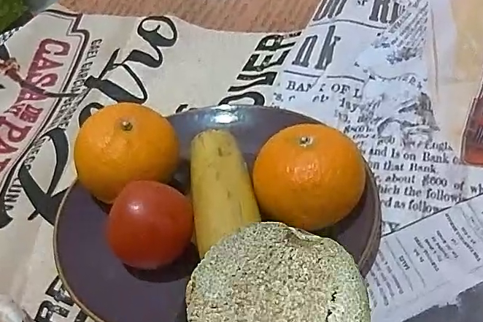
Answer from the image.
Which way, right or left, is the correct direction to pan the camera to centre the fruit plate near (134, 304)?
left
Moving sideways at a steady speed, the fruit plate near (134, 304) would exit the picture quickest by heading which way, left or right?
left
